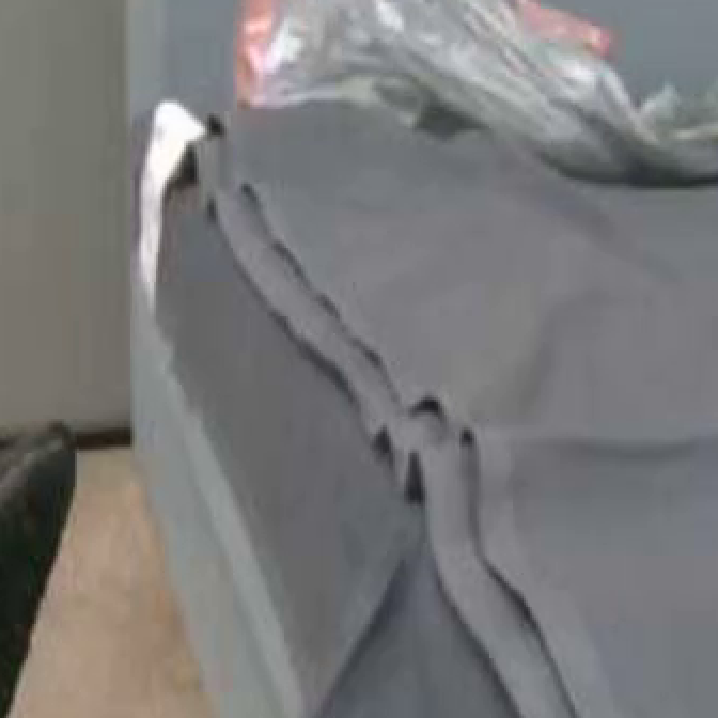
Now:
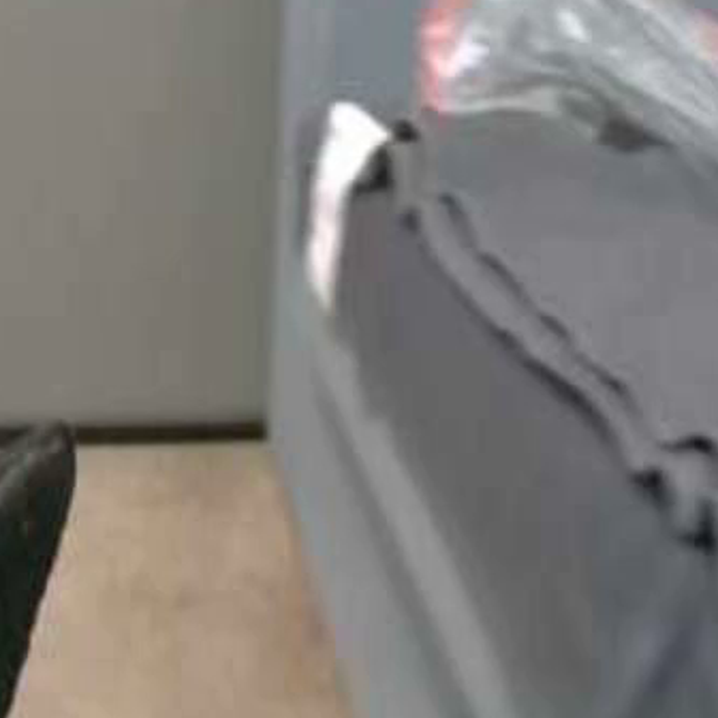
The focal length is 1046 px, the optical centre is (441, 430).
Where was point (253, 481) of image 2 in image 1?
[119, 486]
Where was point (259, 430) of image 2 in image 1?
[126, 435]
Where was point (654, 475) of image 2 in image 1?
[384, 438]
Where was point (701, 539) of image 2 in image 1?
[414, 493]
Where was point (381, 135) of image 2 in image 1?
[196, 132]
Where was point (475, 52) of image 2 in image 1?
[293, 45]
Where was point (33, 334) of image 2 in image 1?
out of view
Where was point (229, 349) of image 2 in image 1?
[92, 356]
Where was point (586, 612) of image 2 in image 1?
[341, 575]
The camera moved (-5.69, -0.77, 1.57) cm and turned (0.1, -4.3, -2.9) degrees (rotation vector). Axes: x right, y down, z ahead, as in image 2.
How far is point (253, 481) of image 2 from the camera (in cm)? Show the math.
Same point in image 1: (119, 486)
Lens distortion: small, but non-square pixels can throw off triangulation
Depth ≈ 106.7 cm
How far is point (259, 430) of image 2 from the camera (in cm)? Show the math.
Same point in image 1: (126, 435)
Lens distortion: small
Corrected for the turn = (126, 435) rotated by (-0.1, 4.3, 2.9) degrees = (210, 423)
Parallax in x = 210 − 259 = -49 px
Pixels from centre = 210 − 441 = -231 px
Depth = (focal length × move right − pixels from centre × move ahead) ÷ parallax = (1046 × (-5.69) − (-231) × 1.57) ÷ (-49) = (-5951.74 − (-362.67)) ÷ (-49) = -5589.07 ÷ (-49) = 114.1 cm
